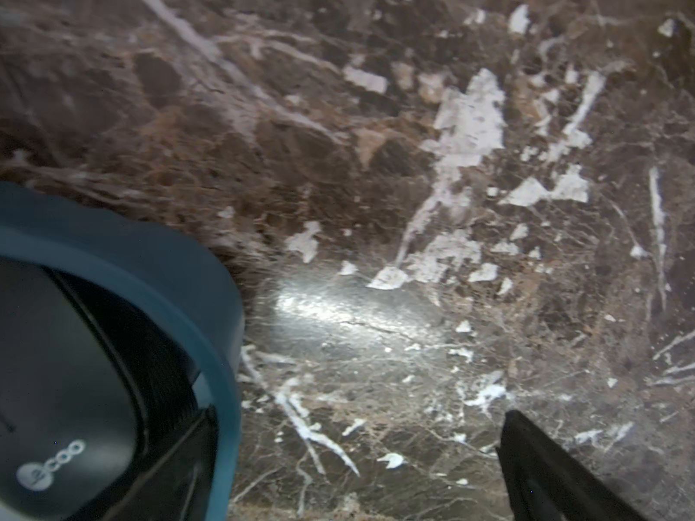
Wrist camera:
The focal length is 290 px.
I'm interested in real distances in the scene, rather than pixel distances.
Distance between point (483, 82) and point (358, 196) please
71 mm
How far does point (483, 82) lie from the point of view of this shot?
124 mm
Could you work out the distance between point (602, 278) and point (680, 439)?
164 mm
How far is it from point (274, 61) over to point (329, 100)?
24 mm
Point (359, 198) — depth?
134 mm
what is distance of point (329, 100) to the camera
121 mm
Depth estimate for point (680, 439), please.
209 mm
